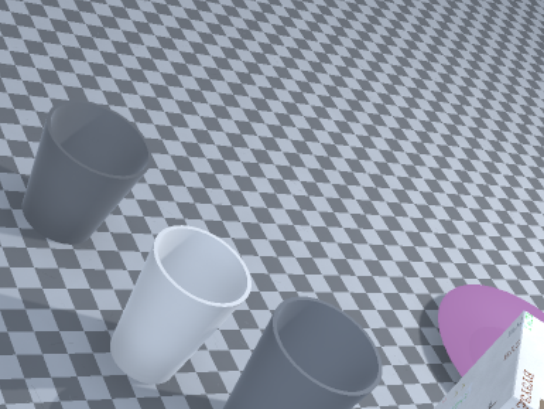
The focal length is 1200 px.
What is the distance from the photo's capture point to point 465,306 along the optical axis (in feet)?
3.548

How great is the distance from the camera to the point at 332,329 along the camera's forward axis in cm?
82.6

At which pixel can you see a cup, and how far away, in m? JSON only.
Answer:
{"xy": [72, 187], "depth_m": 0.846}

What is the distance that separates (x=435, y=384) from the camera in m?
0.996

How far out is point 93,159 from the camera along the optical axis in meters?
0.915

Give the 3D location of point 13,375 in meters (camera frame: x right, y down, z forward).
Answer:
(-0.169, 0.112, 0.772)

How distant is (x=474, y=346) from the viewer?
1057mm

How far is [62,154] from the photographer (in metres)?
0.834

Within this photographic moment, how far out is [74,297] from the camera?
2.802 feet

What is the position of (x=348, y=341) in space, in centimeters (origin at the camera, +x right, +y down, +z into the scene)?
(5.2, 9.4, 82.4)

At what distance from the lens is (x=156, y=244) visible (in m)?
0.786
